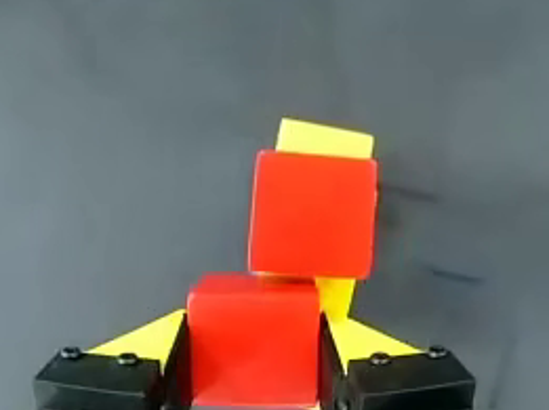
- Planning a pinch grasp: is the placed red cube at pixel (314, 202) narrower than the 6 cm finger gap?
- yep
